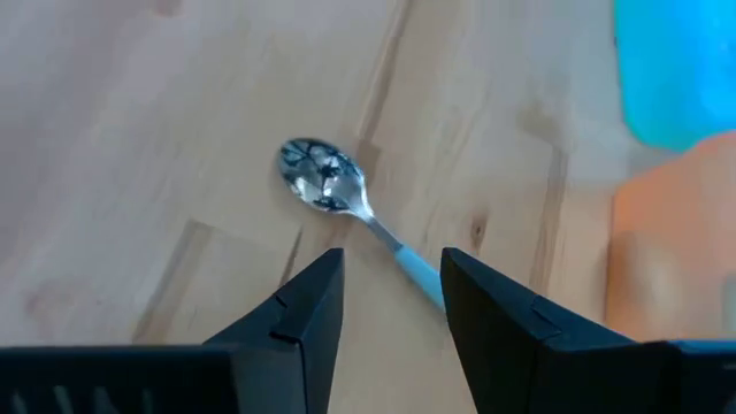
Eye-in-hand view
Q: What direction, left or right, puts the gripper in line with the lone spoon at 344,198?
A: Left, that's it.
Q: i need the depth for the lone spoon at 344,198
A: It's roughly 6.6 inches from the lens.
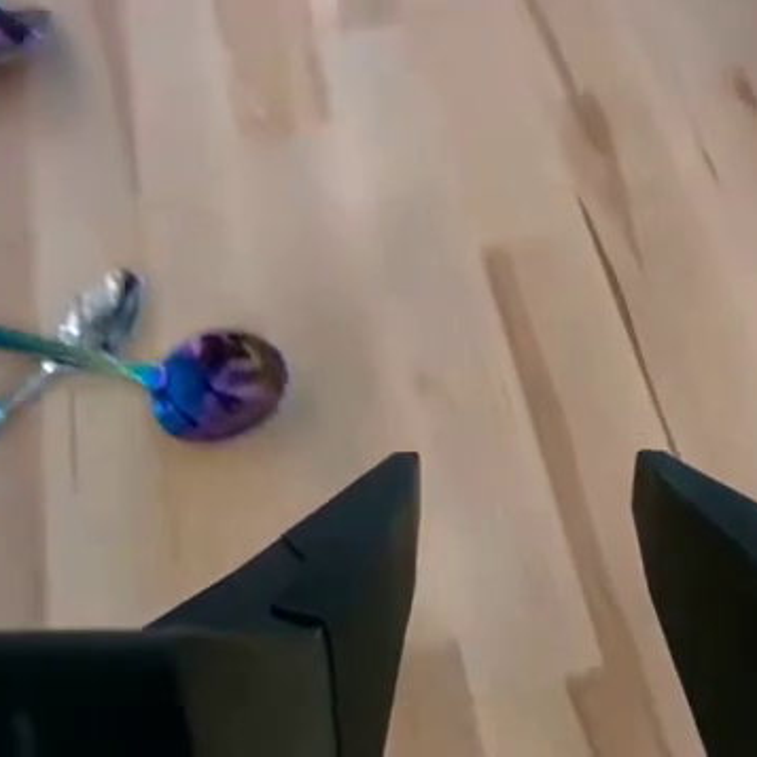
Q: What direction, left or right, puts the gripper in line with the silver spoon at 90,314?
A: Left, that's it.
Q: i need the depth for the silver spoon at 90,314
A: It's roughly 10.7 inches from the lens.
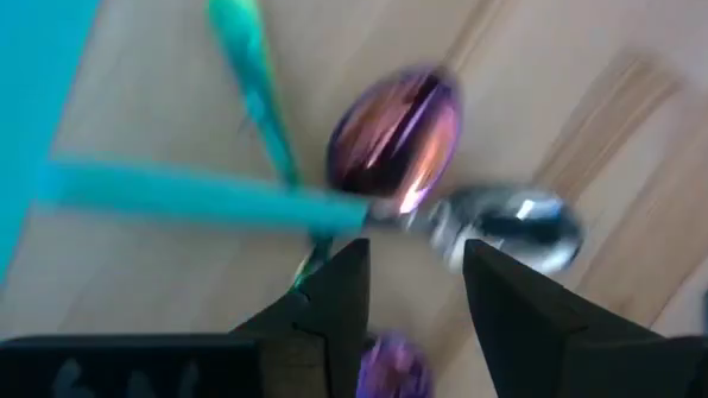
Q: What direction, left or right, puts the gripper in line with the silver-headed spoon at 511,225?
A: Right, that's it.
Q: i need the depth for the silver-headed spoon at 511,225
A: It's roughly 6.1 inches from the lens.
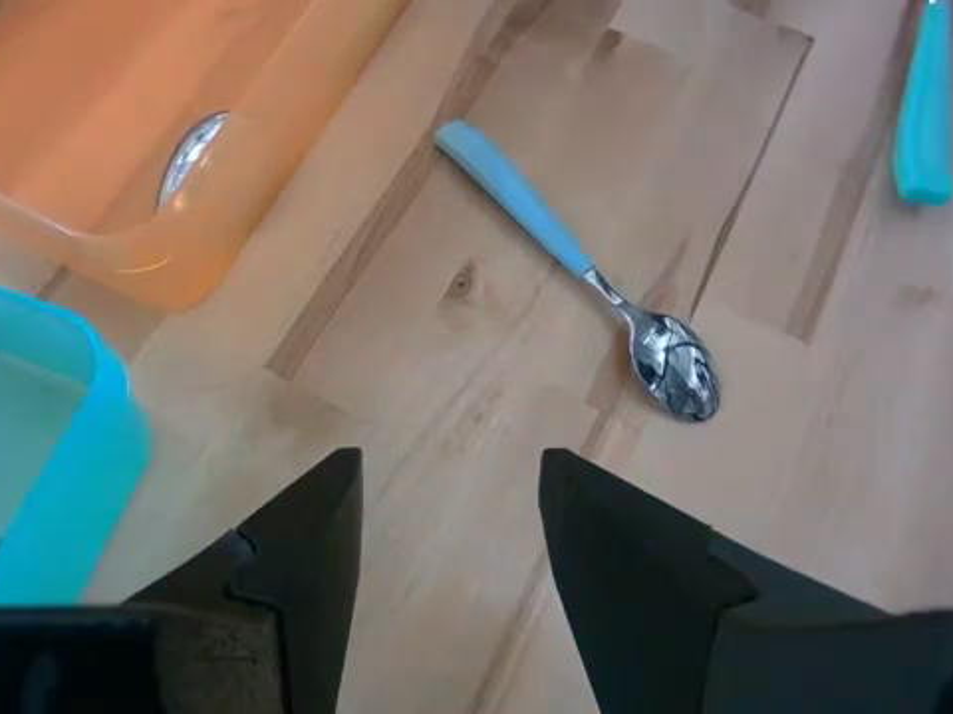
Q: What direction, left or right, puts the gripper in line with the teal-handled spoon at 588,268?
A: Right, that's it.
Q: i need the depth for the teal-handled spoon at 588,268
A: It's roughly 9.9 inches from the lens.
